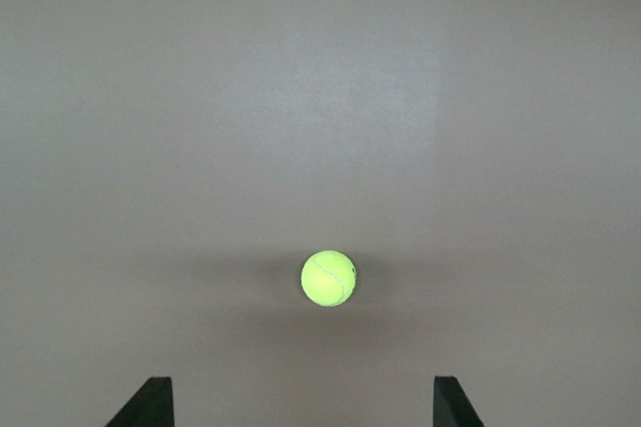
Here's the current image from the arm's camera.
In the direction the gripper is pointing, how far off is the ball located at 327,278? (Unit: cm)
Roughly 31.4 cm.
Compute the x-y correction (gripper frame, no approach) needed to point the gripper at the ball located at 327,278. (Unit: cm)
Right 0.4 cm, down 3.0 cm.
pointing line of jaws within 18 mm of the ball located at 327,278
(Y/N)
N
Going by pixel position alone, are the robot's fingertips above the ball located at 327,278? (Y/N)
N.
